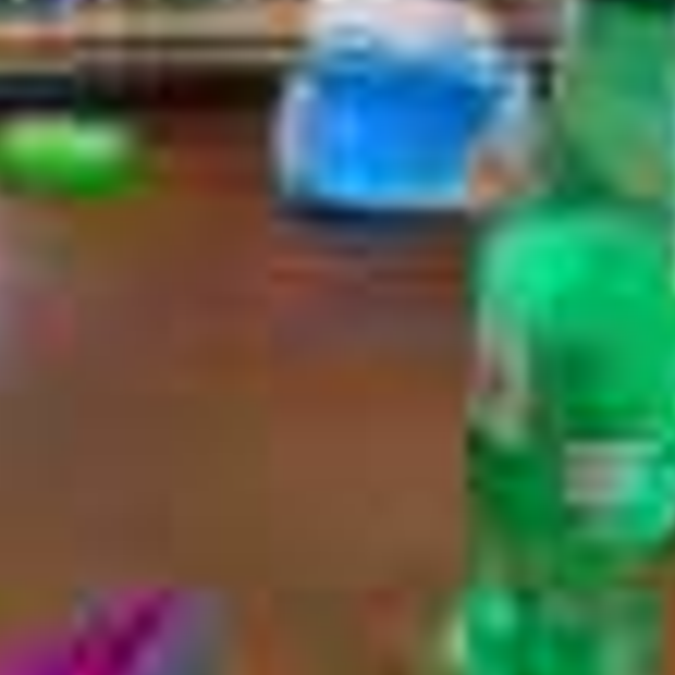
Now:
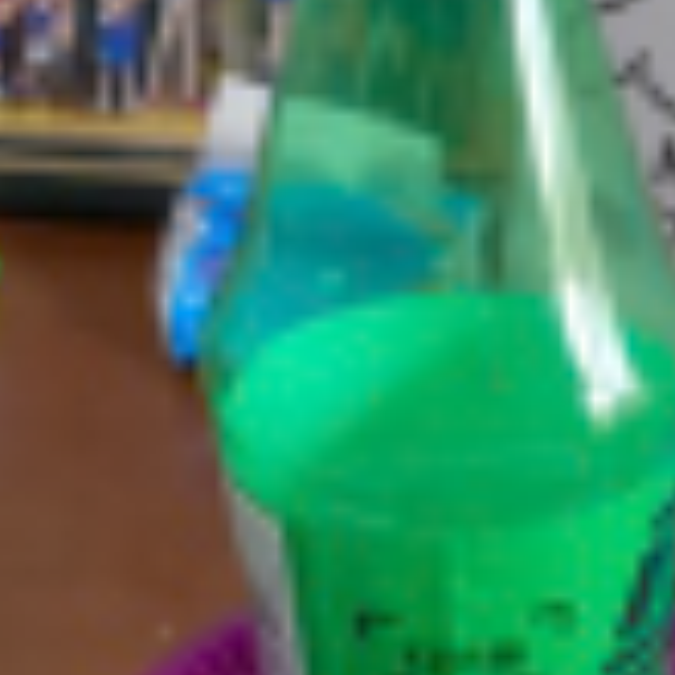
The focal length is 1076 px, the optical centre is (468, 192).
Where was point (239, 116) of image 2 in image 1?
[333, 7]
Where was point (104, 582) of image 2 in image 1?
[260, 368]
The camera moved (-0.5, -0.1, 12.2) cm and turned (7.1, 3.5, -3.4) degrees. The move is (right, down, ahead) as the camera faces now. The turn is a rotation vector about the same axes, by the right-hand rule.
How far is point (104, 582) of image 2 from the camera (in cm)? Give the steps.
Same point in image 1: (260, 368)
Lens distortion: too large to triangulate
Depth by eye ≈ 32.7 cm
